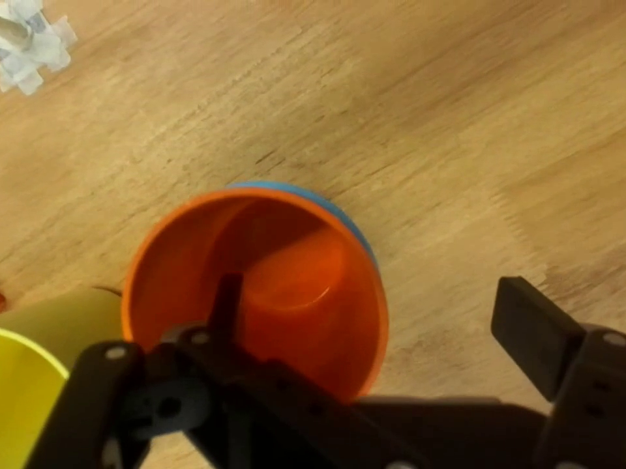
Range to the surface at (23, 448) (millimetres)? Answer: 205mm
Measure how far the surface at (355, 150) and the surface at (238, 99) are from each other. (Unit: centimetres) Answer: 6.1cm
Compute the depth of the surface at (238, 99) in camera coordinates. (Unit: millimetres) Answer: 226mm
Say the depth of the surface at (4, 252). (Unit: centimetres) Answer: 24.7cm
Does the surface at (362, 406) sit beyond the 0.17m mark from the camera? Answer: no
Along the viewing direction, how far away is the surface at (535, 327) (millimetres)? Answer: 142mm
